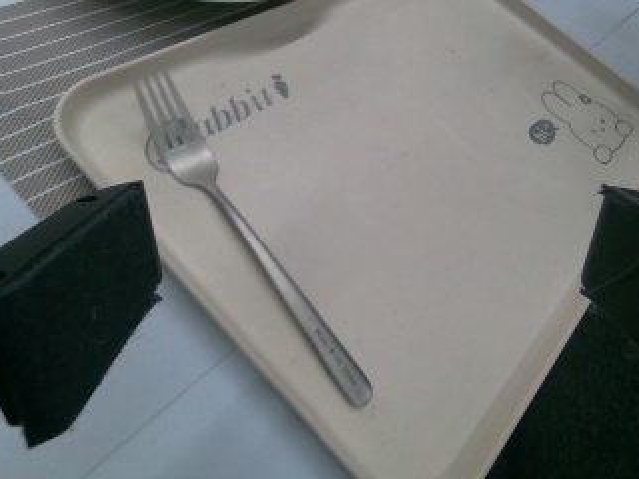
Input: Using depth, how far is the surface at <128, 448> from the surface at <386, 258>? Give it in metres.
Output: approximately 0.141 metres
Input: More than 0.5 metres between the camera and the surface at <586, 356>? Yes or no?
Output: no
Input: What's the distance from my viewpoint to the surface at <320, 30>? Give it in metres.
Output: approximately 0.305 metres
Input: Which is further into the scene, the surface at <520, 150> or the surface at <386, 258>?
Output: the surface at <520, 150>
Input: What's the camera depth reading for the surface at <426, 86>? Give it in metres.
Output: approximately 0.303 metres
